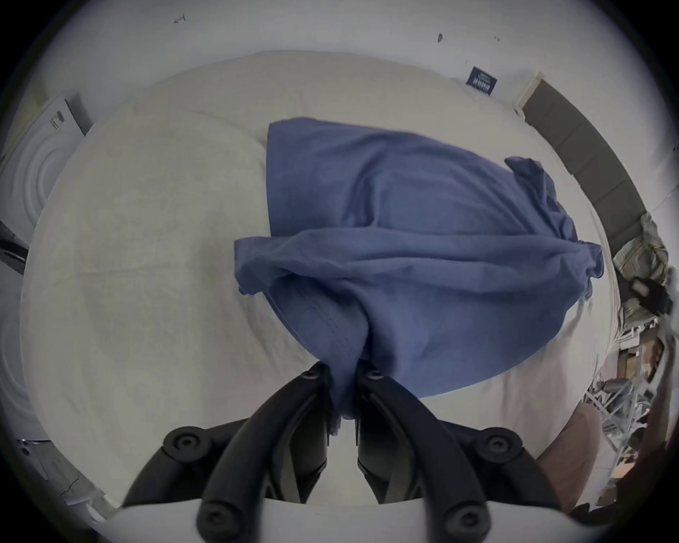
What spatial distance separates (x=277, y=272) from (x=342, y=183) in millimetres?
101

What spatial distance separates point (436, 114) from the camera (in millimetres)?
286

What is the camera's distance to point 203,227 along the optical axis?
152mm

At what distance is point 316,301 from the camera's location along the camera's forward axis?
12.0 cm

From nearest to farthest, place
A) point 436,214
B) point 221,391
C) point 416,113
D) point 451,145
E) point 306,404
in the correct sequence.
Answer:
1. point 306,404
2. point 221,391
3. point 436,214
4. point 451,145
5. point 416,113

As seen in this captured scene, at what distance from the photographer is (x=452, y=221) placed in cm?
18.6

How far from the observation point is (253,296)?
5.59 inches

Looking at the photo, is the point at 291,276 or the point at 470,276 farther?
the point at 470,276

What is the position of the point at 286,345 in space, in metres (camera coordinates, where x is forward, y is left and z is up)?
(0.135, 0.038, -0.052)

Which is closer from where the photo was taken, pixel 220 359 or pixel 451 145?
pixel 220 359

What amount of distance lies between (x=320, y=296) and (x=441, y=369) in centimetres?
11.7

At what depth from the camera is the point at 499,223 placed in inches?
7.84

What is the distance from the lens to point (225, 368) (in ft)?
0.404

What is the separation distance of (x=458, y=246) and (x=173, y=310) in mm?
255

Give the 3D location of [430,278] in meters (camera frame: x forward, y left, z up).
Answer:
(0.153, -0.072, -0.006)

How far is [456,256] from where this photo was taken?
167mm

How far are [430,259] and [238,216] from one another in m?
0.166

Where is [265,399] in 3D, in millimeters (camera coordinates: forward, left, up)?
(121, 53, -91)

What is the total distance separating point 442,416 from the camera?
133 millimetres

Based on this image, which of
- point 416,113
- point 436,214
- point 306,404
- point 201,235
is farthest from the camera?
point 416,113

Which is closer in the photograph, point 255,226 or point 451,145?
point 255,226

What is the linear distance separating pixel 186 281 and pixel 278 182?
0.117 m

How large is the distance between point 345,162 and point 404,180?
0.063m
